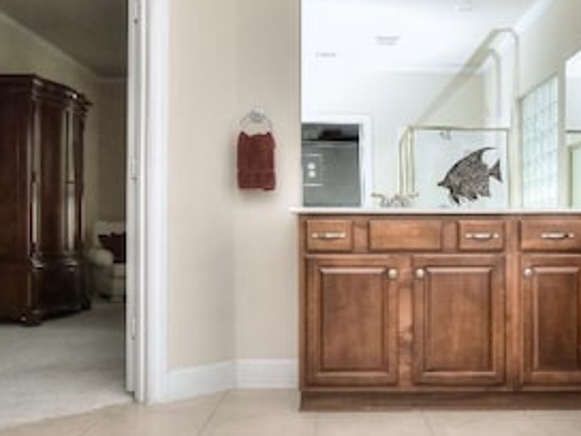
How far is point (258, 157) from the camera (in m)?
3.26
